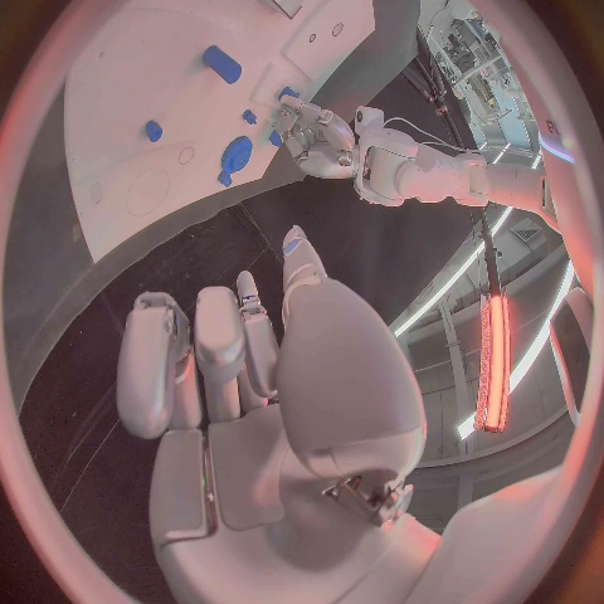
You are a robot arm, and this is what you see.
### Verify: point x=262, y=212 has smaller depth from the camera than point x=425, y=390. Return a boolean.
true

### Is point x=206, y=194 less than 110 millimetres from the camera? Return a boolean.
false

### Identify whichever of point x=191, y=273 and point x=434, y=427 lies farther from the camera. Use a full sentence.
Of point x=191, y=273 and point x=434, y=427, the more distant from the viewpoint is point x=434, y=427.

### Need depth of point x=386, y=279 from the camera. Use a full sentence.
From the lens, point x=386, y=279 is about 1087 millimetres away.

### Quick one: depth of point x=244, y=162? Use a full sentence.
Relative to the camera, point x=244, y=162 sits at a depth of 251 millimetres.

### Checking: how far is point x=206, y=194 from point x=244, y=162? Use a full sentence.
The distance of point x=206, y=194 from point x=244, y=162 is about 85 millimetres.

